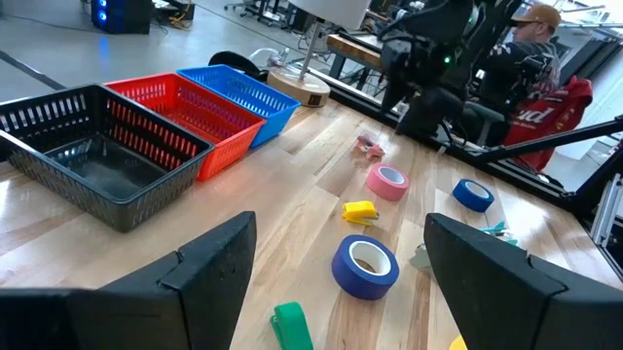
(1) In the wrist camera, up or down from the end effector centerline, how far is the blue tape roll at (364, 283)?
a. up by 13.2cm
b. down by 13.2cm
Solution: b.
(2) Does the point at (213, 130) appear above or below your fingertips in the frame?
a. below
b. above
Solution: b.
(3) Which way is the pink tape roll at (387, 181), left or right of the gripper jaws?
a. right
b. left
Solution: a.
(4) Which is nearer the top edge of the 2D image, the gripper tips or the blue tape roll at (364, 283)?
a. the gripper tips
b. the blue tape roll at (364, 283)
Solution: a.
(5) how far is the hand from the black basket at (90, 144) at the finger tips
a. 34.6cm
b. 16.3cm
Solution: a.
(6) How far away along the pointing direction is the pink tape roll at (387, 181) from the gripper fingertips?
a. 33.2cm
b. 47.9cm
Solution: a.
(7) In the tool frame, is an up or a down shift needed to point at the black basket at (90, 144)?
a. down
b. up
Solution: a.
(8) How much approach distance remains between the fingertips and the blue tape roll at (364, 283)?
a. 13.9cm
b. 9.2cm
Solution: a.
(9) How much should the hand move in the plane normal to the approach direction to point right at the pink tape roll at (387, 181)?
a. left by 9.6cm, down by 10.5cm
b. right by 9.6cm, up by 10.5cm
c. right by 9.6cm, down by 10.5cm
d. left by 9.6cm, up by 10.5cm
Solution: c.
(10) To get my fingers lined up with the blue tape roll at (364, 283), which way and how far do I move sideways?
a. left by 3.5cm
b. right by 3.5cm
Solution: b.
